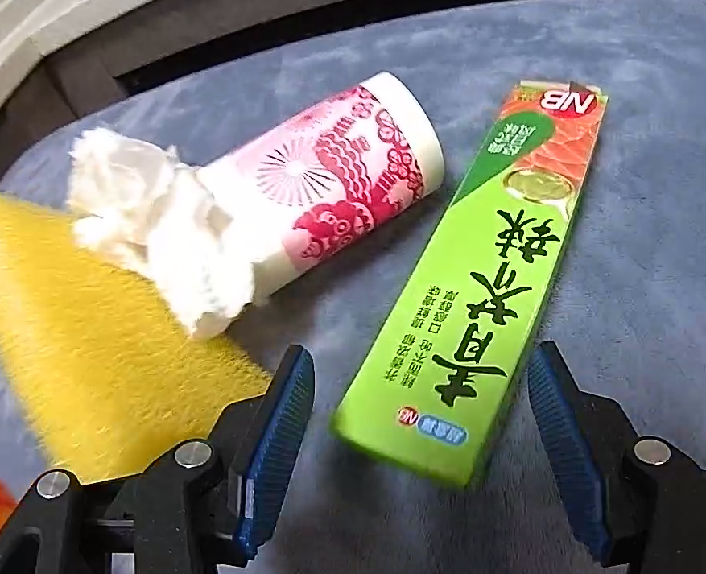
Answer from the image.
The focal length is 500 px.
est. distance the surface at (404, 522) to the surface at (31, 14): 88.1 cm
real distance the surface at (142, 329) to the surface at (704, 102): 24.4 cm
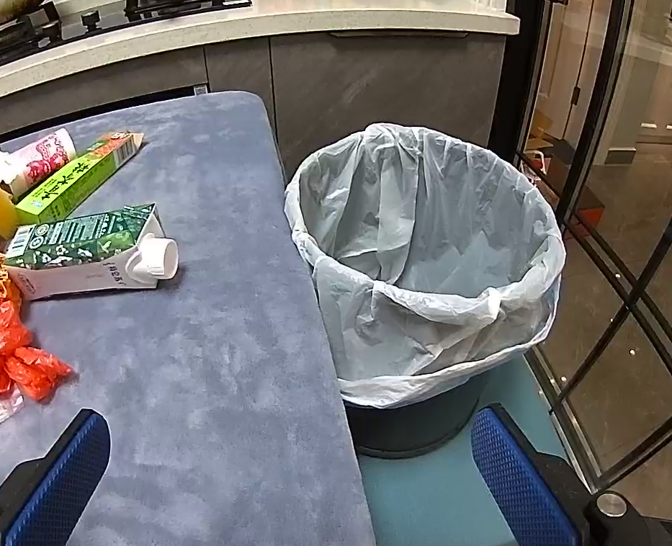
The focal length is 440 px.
est. distance the surface at (2, 185) to the surface at (452, 109): 87.3 cm
real distance the surface at (349, 173) to the surface at (233, 406): 28.8 cm
